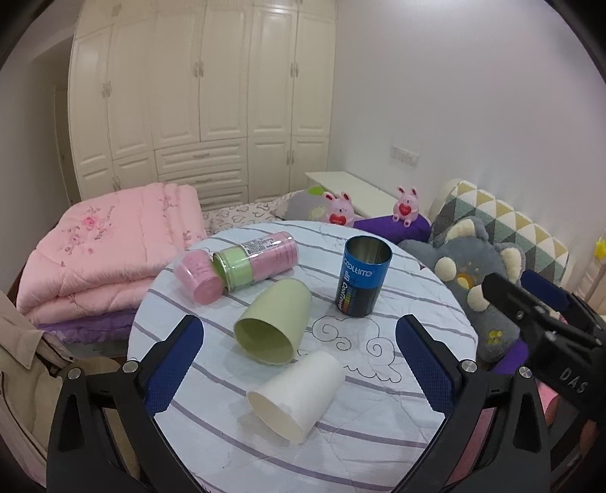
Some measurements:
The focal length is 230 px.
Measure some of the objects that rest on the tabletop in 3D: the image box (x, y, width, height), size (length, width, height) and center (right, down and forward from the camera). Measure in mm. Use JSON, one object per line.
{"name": "white cup", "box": [247, 352, 98, 91], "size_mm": [89, 67, 71], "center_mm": [-1, 145, 202]}

